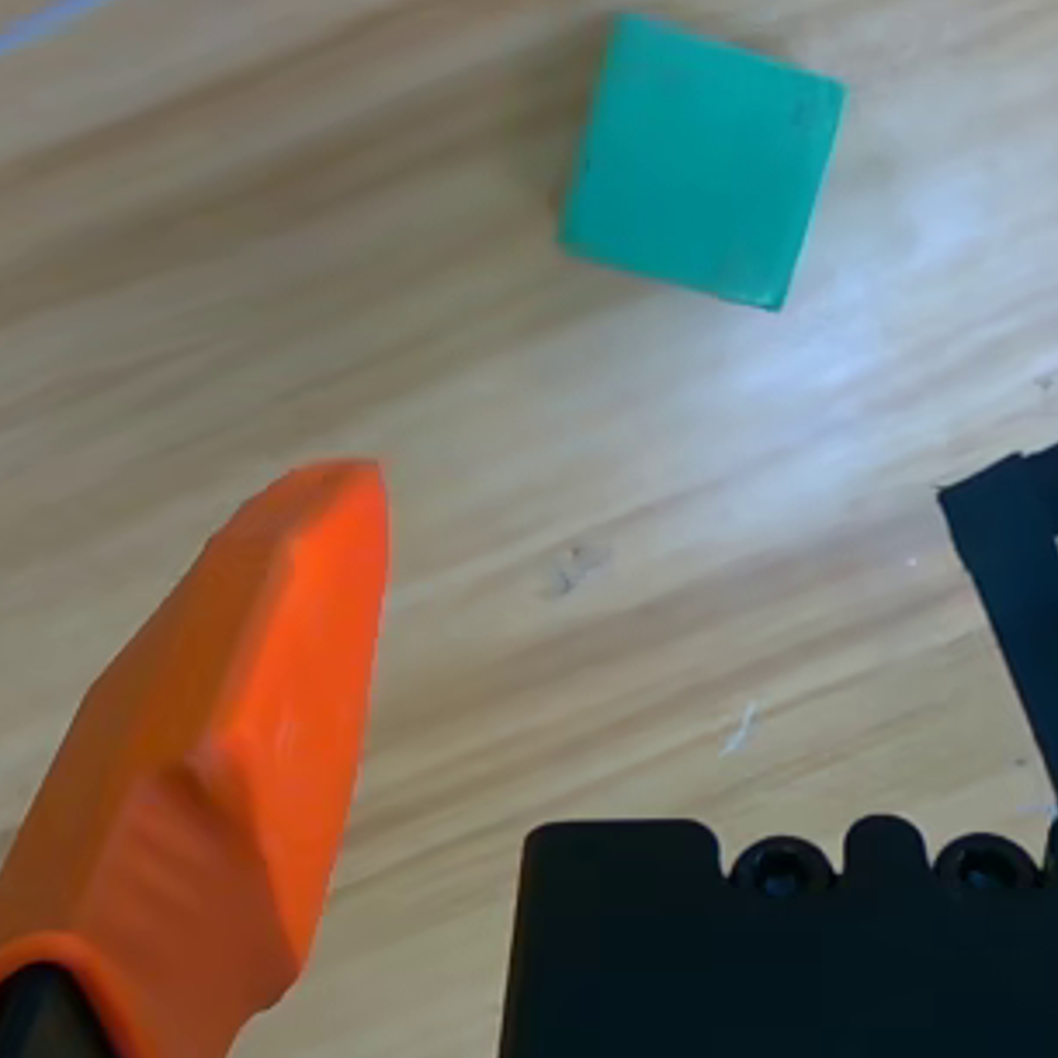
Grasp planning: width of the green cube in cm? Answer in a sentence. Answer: The span of the green cube from edge to edge is 4.1 centimeters.
